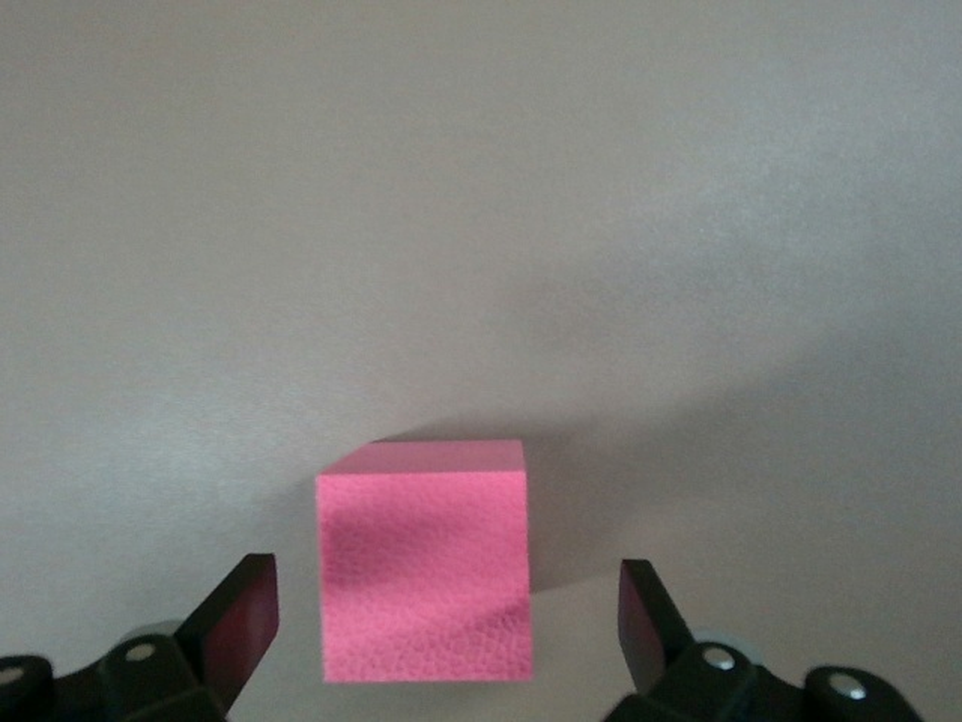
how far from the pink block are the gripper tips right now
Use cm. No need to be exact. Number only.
1
